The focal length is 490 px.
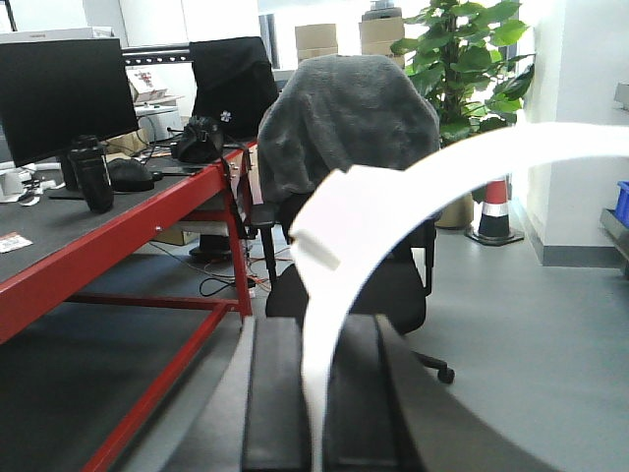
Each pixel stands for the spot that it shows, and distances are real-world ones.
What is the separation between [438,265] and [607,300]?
737 mm

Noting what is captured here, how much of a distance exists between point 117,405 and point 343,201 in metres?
1.874

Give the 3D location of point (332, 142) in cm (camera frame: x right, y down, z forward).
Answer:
(6.1, -27.4, 169.1)

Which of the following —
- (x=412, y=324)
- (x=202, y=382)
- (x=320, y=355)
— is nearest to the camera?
(x=320, y=355)

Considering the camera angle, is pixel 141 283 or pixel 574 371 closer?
pixel 574 371

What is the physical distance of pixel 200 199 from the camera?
1666 millimetres

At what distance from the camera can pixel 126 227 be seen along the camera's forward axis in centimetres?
128.5

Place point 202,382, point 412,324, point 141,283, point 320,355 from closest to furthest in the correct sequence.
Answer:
point 320,355
point 412,324
point 202,382
point 141,283

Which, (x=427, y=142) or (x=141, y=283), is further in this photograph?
(x=141, y=283)

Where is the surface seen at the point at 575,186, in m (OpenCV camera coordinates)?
(1.147, -0.153, 2.171)

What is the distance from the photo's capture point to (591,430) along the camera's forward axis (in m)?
1.438

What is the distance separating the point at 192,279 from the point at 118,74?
1.244m

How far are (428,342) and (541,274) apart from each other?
30.36 inches

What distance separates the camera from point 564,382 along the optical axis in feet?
5.356

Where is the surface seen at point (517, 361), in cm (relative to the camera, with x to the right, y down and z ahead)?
(71.8, 49.9, 174.8)

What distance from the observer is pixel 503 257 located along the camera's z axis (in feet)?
8.206

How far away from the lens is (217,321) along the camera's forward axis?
6.511ft

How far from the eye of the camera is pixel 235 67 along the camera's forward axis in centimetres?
201.6

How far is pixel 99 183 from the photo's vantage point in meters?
1.305

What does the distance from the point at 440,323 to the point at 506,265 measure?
62.5 centimetres

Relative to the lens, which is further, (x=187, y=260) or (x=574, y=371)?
(x=187, y=260)

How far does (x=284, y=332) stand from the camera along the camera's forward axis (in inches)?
3.90

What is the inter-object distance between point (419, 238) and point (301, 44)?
1.553 metres
